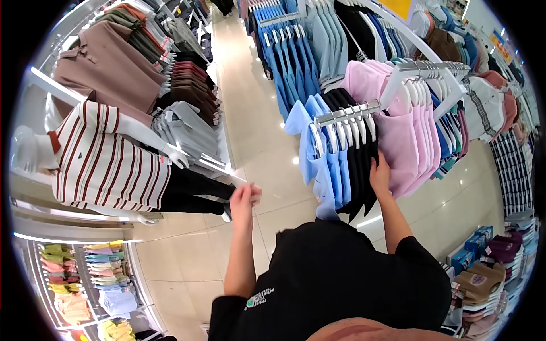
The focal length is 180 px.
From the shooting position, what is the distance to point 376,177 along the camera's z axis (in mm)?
509

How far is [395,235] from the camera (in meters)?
0.404

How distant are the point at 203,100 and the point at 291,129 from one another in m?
0.972

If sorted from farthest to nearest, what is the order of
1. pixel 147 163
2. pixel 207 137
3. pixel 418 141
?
1. pixel 207 137
2. pixel 147 163
3. pixel 418 141

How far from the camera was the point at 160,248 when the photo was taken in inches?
74.06

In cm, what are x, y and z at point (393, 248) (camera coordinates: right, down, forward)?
(33.8, 20.6, 39.8)

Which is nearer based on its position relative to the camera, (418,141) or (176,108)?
(418,141)

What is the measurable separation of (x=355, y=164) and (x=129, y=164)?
90.6 centimetres

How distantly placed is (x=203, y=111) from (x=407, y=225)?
5.345ft

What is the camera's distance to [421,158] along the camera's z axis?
0.387 meters

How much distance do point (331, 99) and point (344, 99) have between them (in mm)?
48

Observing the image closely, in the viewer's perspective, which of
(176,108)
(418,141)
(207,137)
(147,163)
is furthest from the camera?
(207,137)

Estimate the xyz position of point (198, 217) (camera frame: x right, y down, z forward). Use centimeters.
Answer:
(-89.4, 45.0, 178.1)

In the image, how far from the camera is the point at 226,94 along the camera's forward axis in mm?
2072

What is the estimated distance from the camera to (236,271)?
0.430 meters

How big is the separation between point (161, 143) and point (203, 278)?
1.755 metres

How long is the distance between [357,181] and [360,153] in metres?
0.094

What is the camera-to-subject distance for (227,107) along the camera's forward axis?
6.627 ft

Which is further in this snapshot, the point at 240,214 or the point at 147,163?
the point at 147,163

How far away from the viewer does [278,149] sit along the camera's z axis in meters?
1.835

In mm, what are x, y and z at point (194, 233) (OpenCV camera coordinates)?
(-950, 631, 1750)

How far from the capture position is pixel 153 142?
27.82 inches
